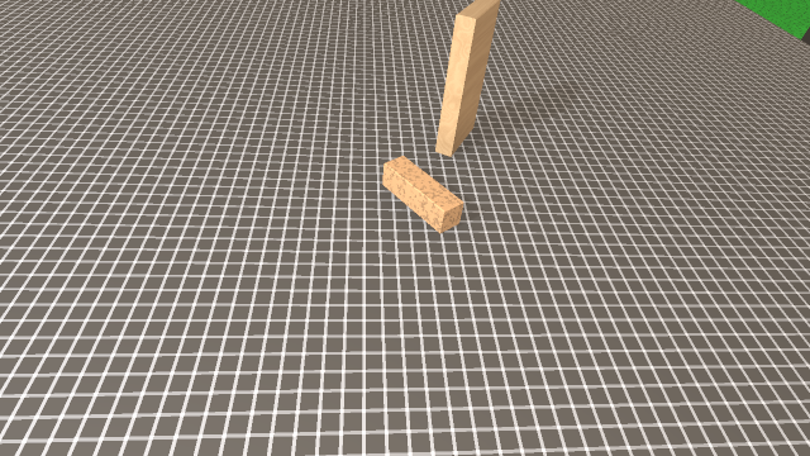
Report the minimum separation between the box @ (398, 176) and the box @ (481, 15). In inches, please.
2
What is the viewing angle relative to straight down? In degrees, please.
47
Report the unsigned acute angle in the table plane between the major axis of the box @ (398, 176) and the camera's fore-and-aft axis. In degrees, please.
44
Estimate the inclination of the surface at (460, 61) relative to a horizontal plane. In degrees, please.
90
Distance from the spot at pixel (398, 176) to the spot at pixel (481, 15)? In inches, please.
6
